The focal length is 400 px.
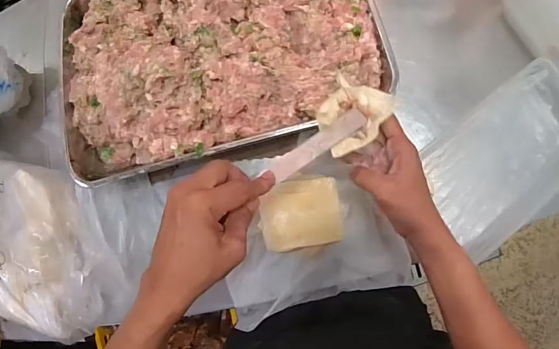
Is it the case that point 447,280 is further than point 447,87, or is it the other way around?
point 447,87

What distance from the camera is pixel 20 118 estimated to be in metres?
0.661

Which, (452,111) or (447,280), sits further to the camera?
(452,111)

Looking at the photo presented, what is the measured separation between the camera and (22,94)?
60.7cm

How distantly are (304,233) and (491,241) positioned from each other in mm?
270

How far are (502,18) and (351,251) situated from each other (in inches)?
17.84

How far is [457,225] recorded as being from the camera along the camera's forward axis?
51.6 centimetres

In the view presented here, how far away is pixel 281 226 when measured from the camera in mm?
491

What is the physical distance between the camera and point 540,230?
4.380 ft

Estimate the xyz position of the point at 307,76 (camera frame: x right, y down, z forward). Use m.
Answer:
(0.035, -0.124, 0.493)

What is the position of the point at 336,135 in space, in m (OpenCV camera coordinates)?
(0.053, -0.036, 0.365)

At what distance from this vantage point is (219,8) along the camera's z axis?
0.508 m

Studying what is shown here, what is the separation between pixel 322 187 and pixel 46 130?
473mm

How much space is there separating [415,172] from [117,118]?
0.389 metres

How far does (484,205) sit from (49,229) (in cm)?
62.0

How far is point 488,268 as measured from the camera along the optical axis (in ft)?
4.580

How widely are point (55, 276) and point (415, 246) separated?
502mm

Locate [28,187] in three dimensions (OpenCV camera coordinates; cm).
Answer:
(-38.4, 2.7, 51.6)

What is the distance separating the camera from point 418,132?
21.11 inches

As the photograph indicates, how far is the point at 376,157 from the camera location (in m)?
0.420
